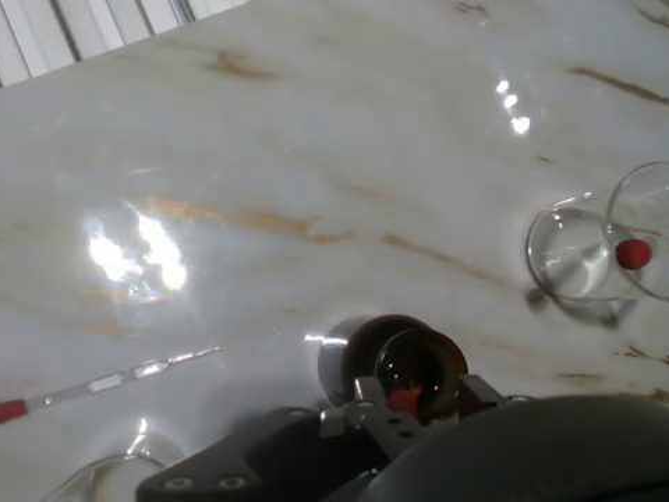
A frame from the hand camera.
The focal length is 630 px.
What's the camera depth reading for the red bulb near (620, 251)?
roughly 0.289 metres

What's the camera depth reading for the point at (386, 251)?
roughly 0.389 metres

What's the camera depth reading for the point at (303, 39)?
roughly 0.396 metres

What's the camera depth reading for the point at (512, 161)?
roughly 0.415 metres

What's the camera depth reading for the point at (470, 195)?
roughly 0.405 metres

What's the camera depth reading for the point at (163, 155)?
roughly 0.368 metres

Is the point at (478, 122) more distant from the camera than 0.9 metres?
nope

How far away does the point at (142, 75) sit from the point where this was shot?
roughly 0.372 metres

